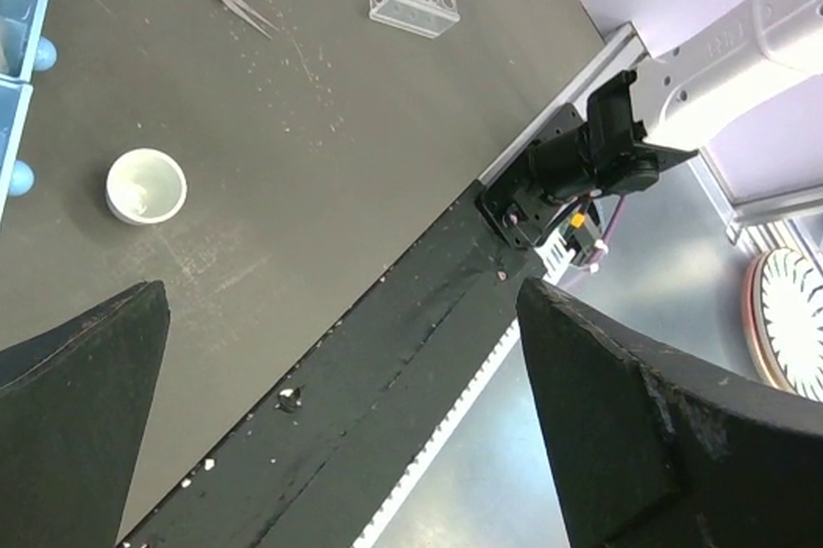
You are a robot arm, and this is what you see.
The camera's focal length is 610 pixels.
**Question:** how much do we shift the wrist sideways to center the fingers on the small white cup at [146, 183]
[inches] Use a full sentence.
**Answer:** Relative to the jaws, the side-to-side position of the small white cup at [146, 183] is 4.8 in left.

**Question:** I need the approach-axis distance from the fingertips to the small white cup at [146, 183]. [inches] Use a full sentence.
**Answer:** For the fingertips to be even with the small white cup at [146, 183], the arm must advance 7.0 in.

